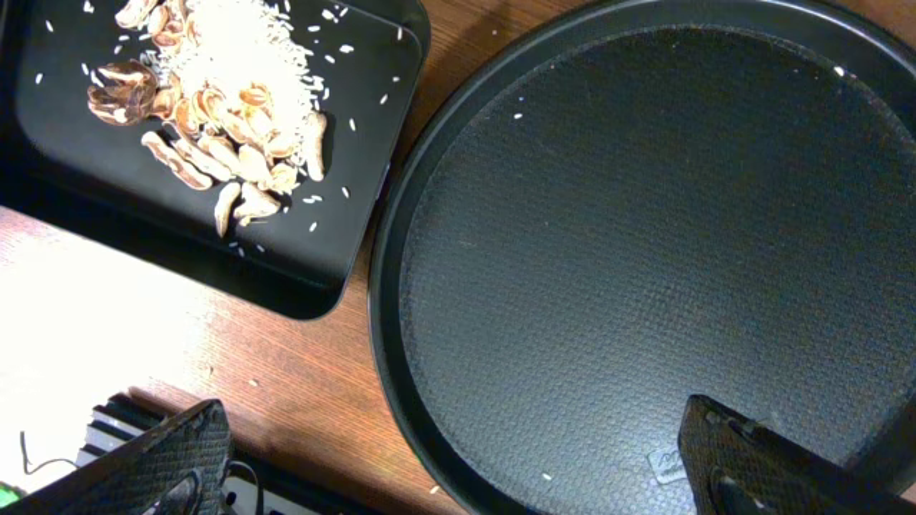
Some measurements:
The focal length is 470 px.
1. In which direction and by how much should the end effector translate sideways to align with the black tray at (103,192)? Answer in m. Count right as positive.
-0.233
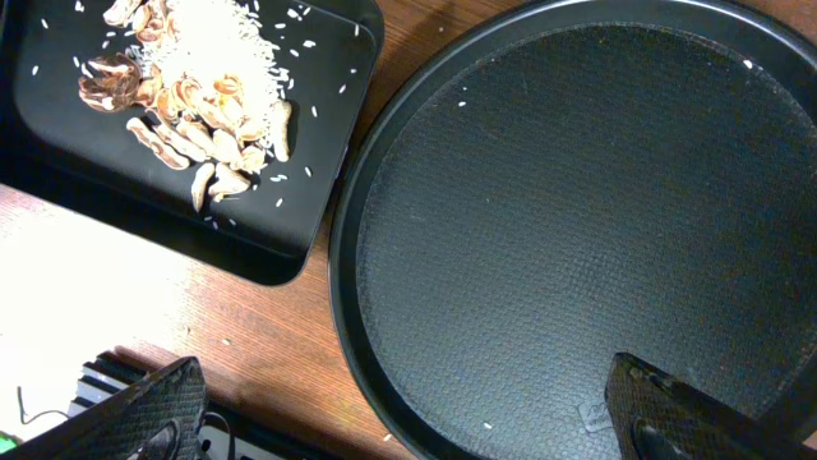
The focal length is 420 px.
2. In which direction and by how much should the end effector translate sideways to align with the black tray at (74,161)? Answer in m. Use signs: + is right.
-0.246
